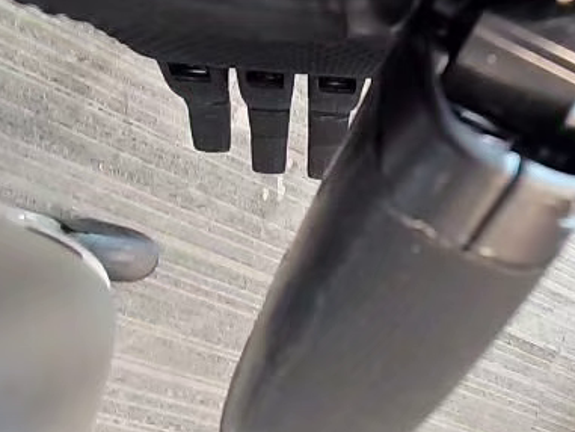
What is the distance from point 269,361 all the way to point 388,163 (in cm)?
5.7

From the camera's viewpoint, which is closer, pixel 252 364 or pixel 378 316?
pixel 378 316

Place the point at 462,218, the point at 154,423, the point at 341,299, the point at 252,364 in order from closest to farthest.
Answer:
the point at 462,218 < the point at 341,299 < the point at 252,364 < the point at 154,423

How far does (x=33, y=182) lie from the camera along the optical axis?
604 millimetres

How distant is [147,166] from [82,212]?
0.317 ft

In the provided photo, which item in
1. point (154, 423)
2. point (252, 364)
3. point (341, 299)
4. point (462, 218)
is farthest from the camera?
point (154, 423)

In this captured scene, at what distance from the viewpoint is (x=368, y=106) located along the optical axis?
6.0 centimetres

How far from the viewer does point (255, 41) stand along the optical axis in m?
0.065

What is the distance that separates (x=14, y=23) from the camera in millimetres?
597

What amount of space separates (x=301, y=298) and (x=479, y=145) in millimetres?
40

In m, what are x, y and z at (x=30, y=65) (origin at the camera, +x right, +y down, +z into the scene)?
(-0.324, -0.192, 0.602)

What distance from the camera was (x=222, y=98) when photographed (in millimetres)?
139

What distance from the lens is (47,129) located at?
1.992 ft

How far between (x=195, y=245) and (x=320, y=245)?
0.605 metres

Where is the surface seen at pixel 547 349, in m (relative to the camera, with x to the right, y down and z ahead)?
(0.486, 0.250, 0.836)

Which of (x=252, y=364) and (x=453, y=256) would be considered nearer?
(x=453, y=256)

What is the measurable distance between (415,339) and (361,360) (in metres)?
0.012

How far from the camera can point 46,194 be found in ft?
1.993

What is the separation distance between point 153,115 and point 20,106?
15.4 cm

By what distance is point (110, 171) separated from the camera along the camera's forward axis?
2.056ft

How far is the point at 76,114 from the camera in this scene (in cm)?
61.5

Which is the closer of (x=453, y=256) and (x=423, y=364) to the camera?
(x=453, y=256)

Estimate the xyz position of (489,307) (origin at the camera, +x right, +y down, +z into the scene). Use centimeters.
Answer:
(3.3, 1.5, 7.2)
